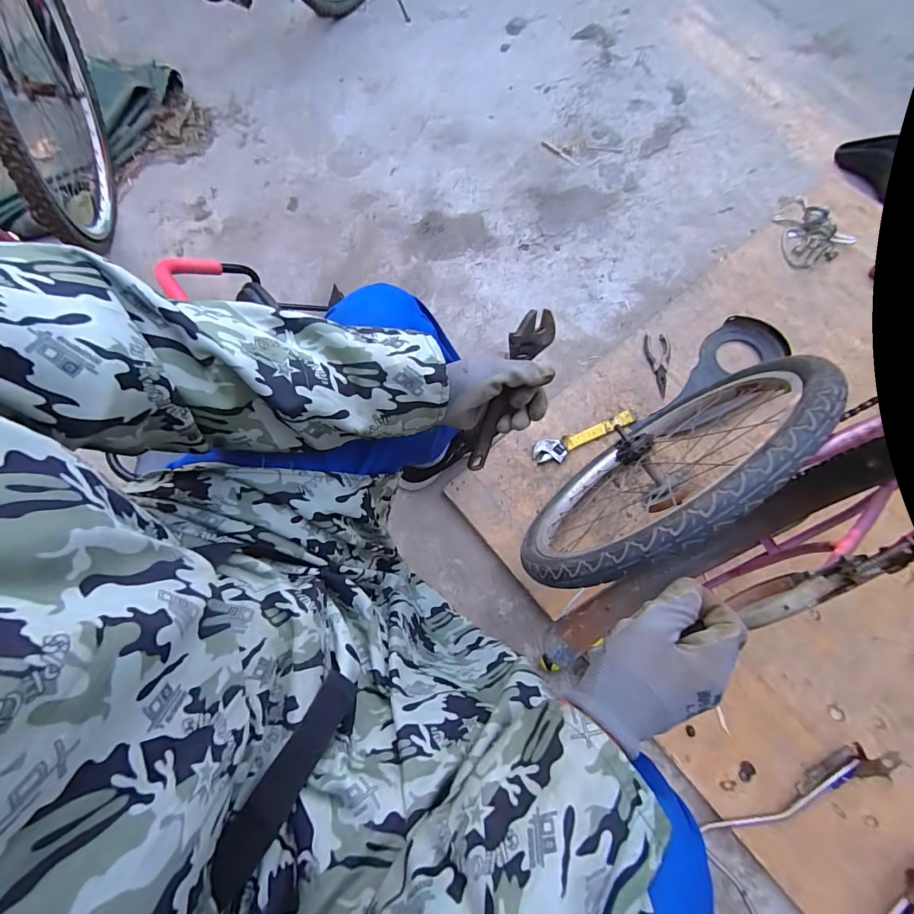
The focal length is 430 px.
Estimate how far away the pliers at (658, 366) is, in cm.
94.9
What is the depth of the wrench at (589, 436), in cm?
90.2
